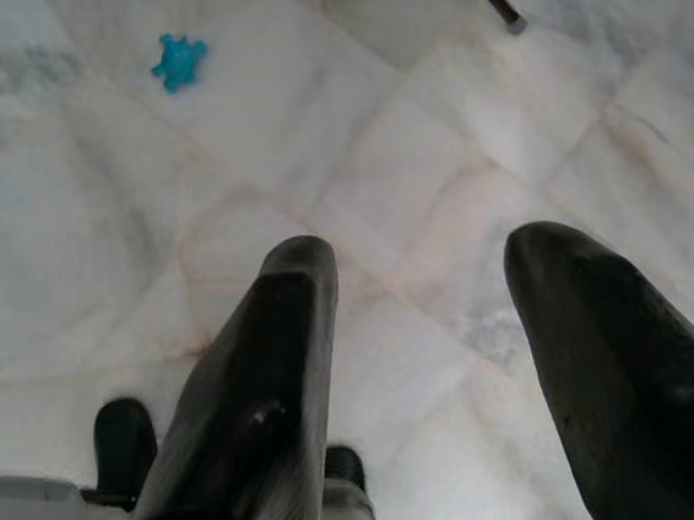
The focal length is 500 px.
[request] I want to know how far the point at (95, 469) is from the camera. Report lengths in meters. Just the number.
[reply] 0.630
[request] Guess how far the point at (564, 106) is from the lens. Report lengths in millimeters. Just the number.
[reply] 789
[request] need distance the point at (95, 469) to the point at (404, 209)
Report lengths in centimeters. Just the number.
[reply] 52.2
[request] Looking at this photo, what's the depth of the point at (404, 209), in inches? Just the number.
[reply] 28.4
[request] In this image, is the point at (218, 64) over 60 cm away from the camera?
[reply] Yep
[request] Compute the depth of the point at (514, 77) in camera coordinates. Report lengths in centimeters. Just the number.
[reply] 79.4
